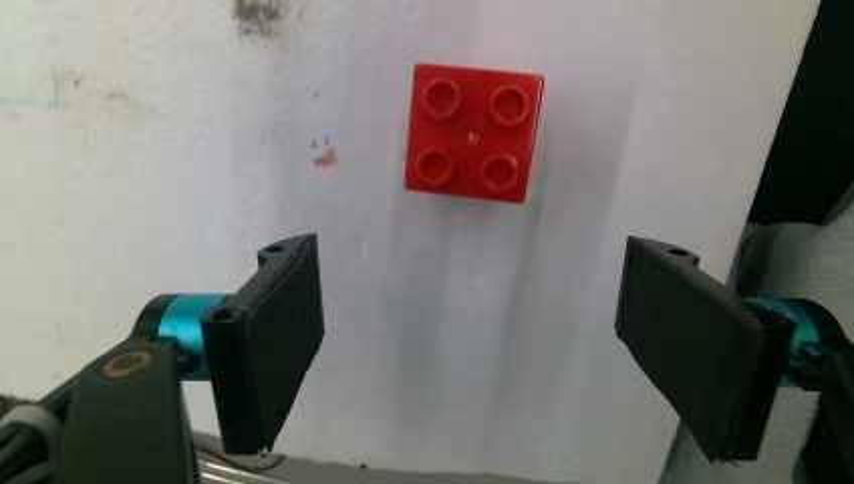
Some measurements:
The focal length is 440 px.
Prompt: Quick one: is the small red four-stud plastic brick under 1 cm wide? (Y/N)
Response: N

